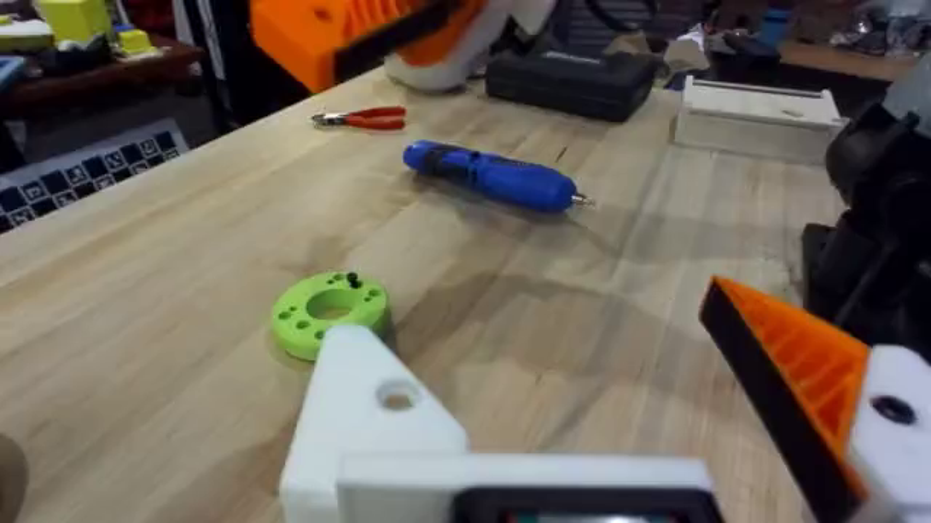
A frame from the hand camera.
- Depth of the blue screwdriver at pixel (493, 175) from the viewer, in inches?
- 21.9 inches.
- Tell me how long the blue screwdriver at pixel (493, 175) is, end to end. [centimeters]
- 22.0 centimeters.
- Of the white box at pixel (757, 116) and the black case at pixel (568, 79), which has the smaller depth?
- The white box.
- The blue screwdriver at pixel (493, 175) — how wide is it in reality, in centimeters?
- 4.7 centimeters.
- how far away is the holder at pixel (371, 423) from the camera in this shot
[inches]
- 5.0 inches.
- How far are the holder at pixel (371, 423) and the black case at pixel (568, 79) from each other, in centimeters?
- 72.9 centimeters.
